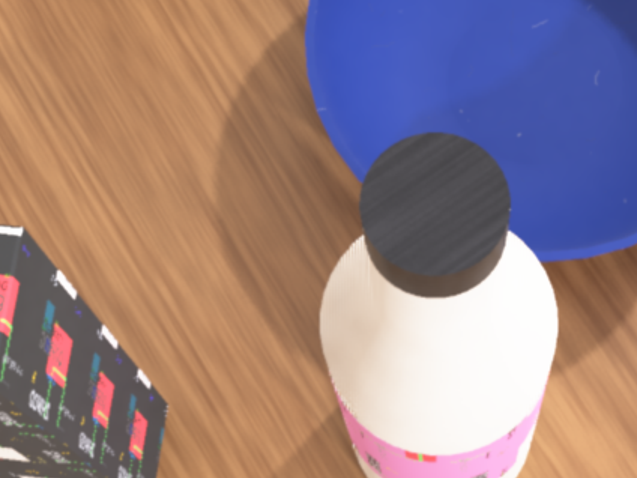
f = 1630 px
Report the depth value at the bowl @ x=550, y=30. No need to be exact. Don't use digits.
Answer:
Fifty-eight centimetres
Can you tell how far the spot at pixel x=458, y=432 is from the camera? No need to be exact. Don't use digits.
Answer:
Forty centimetres
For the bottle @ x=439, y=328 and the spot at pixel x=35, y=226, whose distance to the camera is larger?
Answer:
The spot at pixel x=35, y=226
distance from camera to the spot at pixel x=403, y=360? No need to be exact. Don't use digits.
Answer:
Thirty-eight centimetres
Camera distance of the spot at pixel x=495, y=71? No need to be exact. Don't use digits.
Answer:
Fifty-seven centimetres
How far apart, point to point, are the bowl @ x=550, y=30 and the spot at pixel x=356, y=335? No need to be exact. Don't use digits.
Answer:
Twenty-three centimetres
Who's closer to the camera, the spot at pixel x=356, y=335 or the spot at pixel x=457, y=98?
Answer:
The spot at pixel x=356, y=335
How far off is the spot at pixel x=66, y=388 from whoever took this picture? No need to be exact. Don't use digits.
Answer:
Forty-two centimetres
